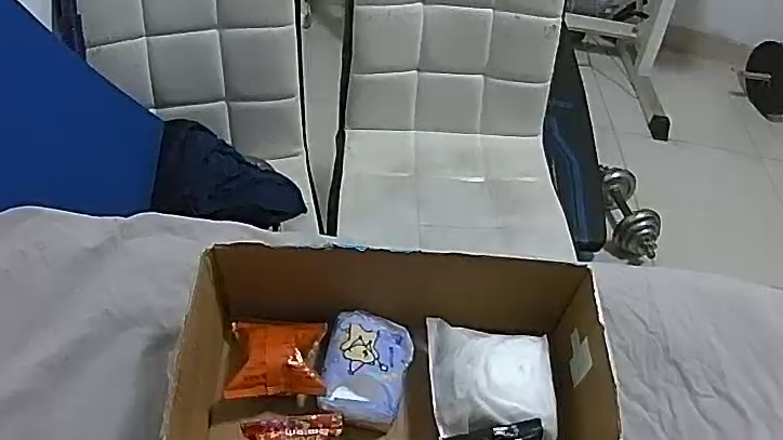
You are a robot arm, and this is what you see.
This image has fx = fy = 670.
(1) Pulling the orange bag at (271, 360) to centre it in the picture: is the trailing edge its left or right side?
Solution: Left
(2) To make space for a caption beside the pale blue pack at (366, 368), away from the white pack at (493, 376), should the image be padded on the right or left edge?
Solution: Left
(3) Which side of the frame, left or right, would you cut away to lose the pale blue pack at (366, 368) while keeping the white pack at (493, 376)?
Solution: Left
(4) Which side of the open cardboard box at (591, 382) do I nudge, right or left, so it ends up farther from the middle of the image?
Solution: Left
(5) Which way should the camera turn, left or right, for the open cardboard box at (591, 382) to still be visible after whatever is at the centre of the current view has left the frame?
Solution: Right
